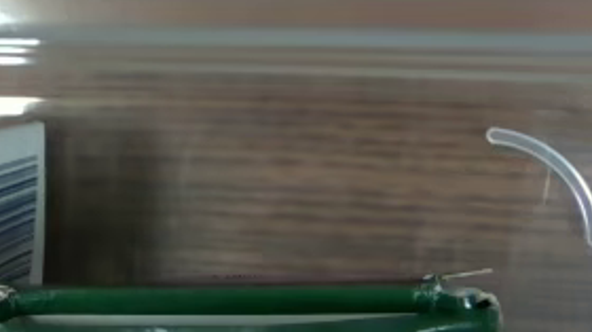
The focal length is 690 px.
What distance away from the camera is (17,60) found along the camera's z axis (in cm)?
14.7

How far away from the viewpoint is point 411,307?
77mm

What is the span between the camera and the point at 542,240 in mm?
144

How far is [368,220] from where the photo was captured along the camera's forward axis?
5.73 inches

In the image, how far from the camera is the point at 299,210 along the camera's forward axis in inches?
5.75

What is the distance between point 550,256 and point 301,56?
0.065 meters

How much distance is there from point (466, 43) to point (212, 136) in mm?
56

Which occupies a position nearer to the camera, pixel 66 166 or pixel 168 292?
pixel 168 292

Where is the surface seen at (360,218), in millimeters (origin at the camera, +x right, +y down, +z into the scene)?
(13, 11, 146)

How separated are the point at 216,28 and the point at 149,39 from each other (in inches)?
0.59

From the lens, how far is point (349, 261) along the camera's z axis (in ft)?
0.481

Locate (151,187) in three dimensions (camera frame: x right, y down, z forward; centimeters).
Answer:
(-3.1, 0.4, 14.8)

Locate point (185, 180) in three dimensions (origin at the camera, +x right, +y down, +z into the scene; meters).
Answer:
(-0.024, 0.003, 0.147)

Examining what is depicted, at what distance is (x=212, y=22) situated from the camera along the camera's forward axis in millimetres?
143

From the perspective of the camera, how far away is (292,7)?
14.2cm

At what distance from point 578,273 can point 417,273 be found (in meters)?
0.032

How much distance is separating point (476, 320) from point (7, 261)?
8.8 cm

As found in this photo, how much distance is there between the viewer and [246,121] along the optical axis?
0.475 ft

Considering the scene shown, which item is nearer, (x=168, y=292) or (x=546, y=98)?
(x=168, y=292)

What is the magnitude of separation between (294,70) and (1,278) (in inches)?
2.75
